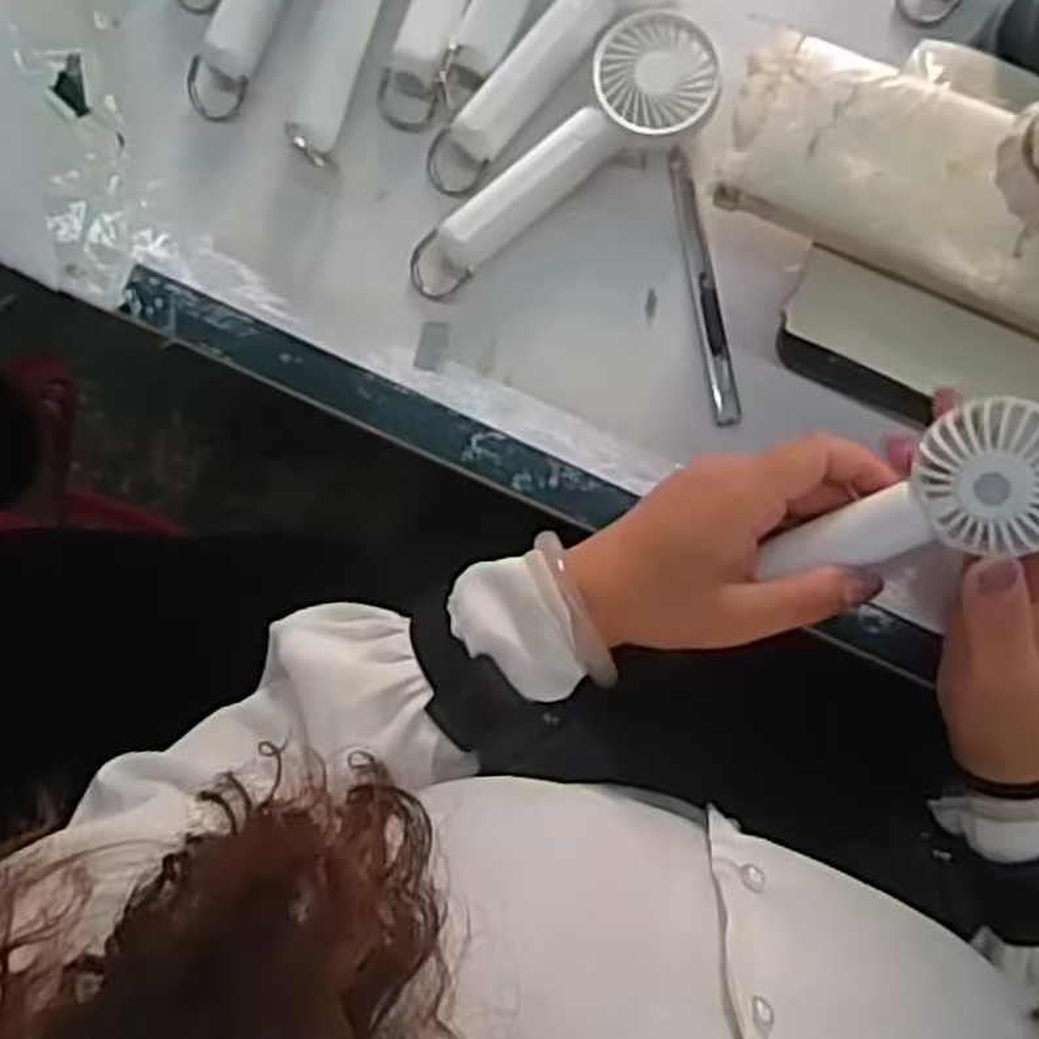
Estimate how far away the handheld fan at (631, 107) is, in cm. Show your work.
Edge pixels: (411, 258), (716, 53)
True size across the line of sight ≈ 16.7 cm
Size in pixels = √((716 - 411)² + (258 - 53)²) = 367 px
Focal length ≈ 1040 px
Distance = focal length · true size / size in pixels = 1040 · 16.7 / 367 = 47.3 cm
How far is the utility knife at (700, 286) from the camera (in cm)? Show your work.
Edge pixels: (673, 148), (730, 426)
True size across the line of sight ≈ 13.1 cm
Size in pixels = √((730 - 673)² + (426 - 148)²) = 284 px
Distance = focal length · true size / size in pixels = 1040 · 13.1 / 284 = 48.0 cm
